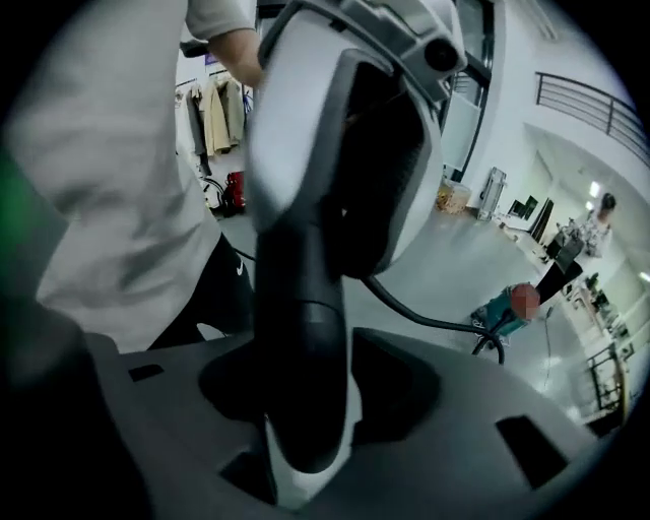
Query: Check which of the surface at x=445, y=331 and the surface at x=235, y=127 is farther from the camera.
1. the surface at x=445, y=331 2. the surface at x=235, y=127
Result: 2
Query: Quick one: depth of the surface at x=442, y=282?
1. 114 cm 2. 203 cm 3. 64 cm 4. 361 cm
Result: 1
Query: Guess how far the surface at x=408, y=296 is from the lens.
1. 22 cm 2. 62 cm 3. 105 cm 4. 37 cm
Result: 3
Query: Camera-to-surface at x=404, y=279 range?
1. 77 cm 2. 116 cm
Result: 2
Query: What is the direct line distance between the surface at x=387, y=275 and the surface at x=235, y=127?
1. 49 cm 2. 94 cm 3. 182 cm
Result: 3
Query: depth from camera for the surface at x=387, y=275
1. 119 cm 2. 223 cm 3. 418 cm
Result: 1
Query: I want to know how far the surface at x=443, y=278 is from the camera.
1. 478 cm 2. 117 cm 3. 58 cm 4. 237 cm
Result: 2
